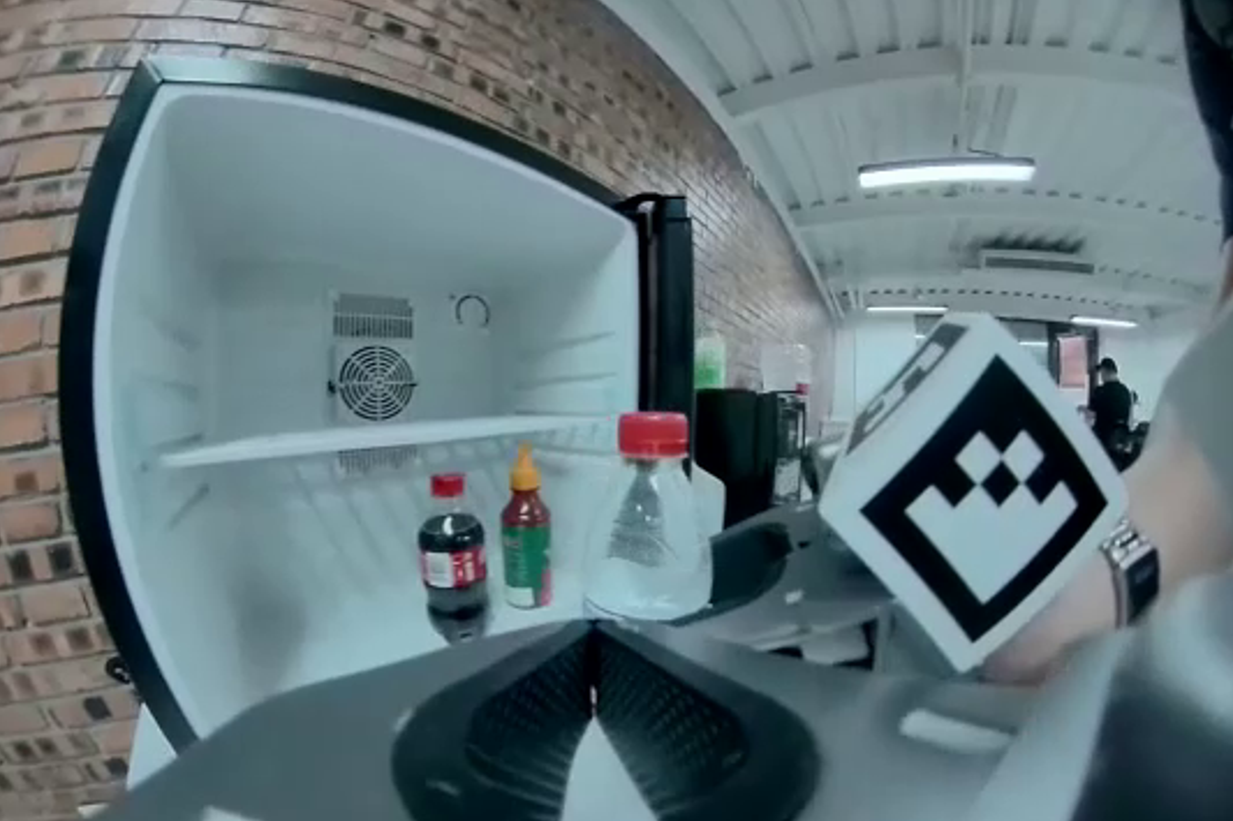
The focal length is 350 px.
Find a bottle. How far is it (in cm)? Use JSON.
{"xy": [523, 516], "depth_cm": 35.2}
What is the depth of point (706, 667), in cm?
7.2
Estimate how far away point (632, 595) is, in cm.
14.3
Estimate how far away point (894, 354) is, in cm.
416.3
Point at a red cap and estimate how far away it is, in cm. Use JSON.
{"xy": [648, 435], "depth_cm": 14.7}
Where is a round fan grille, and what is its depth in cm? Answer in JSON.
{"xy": [375, 382], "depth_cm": 33.9}
